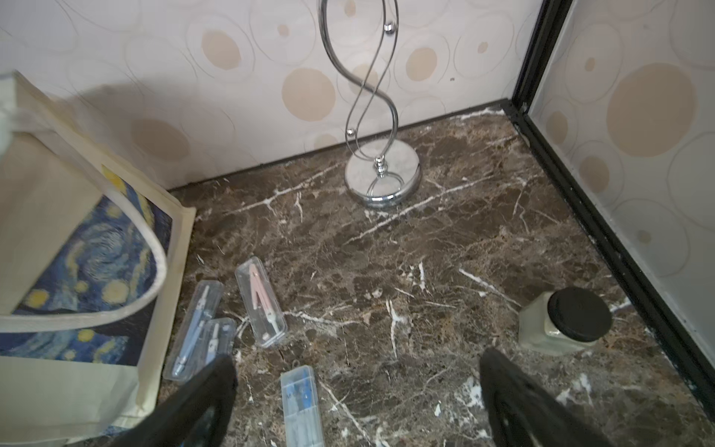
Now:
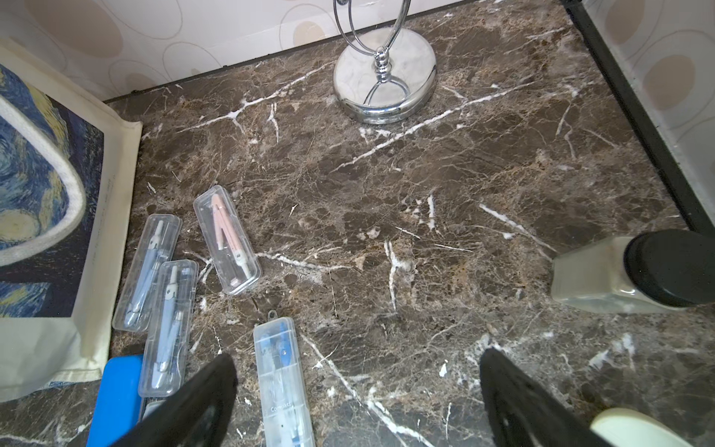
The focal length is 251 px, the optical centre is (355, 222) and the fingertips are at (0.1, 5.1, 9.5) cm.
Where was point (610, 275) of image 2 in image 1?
[544, 321]
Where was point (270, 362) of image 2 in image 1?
[294, 404]
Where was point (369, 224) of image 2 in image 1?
[373, 286]
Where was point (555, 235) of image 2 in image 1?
[519, 293]
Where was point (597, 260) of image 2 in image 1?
[538, 311]
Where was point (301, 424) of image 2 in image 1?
out of view
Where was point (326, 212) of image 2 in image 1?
[339, 277]
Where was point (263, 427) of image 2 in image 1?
out of view
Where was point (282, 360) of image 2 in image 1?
[304, 403]
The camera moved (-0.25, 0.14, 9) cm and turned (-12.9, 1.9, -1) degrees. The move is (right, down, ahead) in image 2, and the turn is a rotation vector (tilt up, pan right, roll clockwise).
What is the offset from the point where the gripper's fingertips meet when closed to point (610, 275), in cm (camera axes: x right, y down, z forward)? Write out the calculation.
Same point in image 1: (544, 321)
Lens distortion: small
Corrected for the turn = (544, 321) rotated by (12.9, -1.9, 1) degrees = (519, 261)
Disparity in x = 519 - 610 = -91 px
Pixels from centre = 519 - 355 = 164 px
Depth = (focal length * move right - pixels from centre * move ahead) / disparity = (251 * (-0.25) - 164 * 9) / (-91) = (-62.75 - 1476) / (-91) = -1538.75 / (-91) = 16.9 cm
Right of the camera: about 17.2 cm
Down from the camera: about 3.4 cm
Offset = (right, down, depth) - fingertips = (17.2, 3.4, 16.9) - (0.1, 5.1, 9.5) = (17.1, -1.7, 7.4) cm
Between the fingers? no
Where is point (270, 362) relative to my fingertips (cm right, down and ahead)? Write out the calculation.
Same point in image 1: (294, 404)
Lens distortion: small, but non-square pixels can throw off triangulation
Depth by eye: about 25.6 cm
Right of the camera: about -8.7 cm
Down from the camera: about 13.4 cm
Offset = (right, down, depth) - fingertips = (-8.7, 13.4, 25.6) - (0.1, 5.1, 9.5) = (-8.8, 8.3, 16.1) cm
Between the fingers? no
